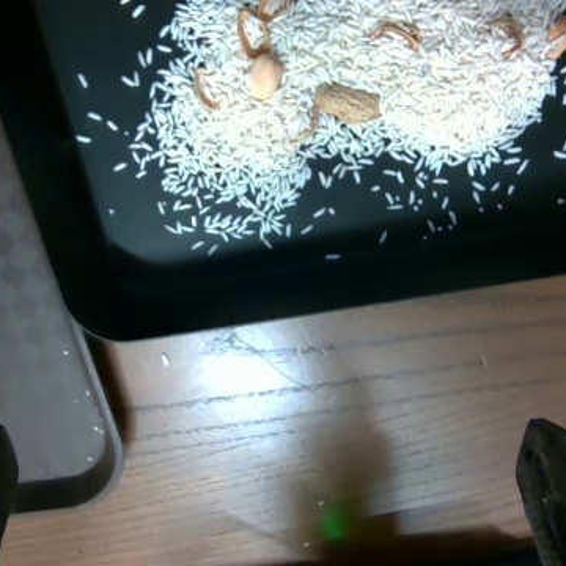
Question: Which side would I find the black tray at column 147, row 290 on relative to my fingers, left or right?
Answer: left

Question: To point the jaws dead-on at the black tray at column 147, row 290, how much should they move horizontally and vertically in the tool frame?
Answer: left: 57 mm and down: 41 mm

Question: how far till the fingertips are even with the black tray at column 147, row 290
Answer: 162 mm

